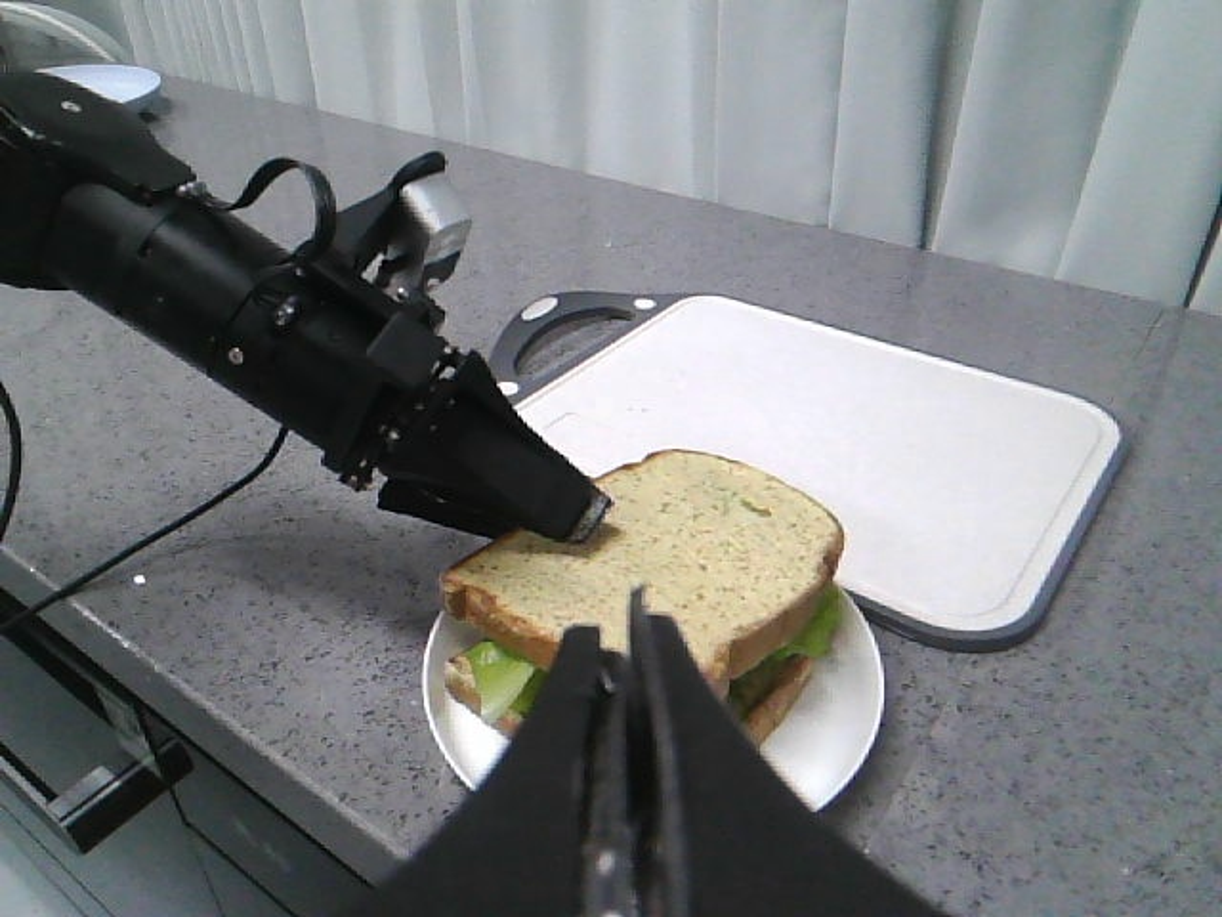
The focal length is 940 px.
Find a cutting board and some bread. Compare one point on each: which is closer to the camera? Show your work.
Cutting board: pixel (965, 476), depth ≈ 50.2 cm
Bread: pixel (732, 553), depth ≈ 36.2 cm
Comparison: 36.2 < 50.2
Answer: bread
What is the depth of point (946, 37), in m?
0.700
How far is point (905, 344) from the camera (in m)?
0.640
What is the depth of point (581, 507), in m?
0.369
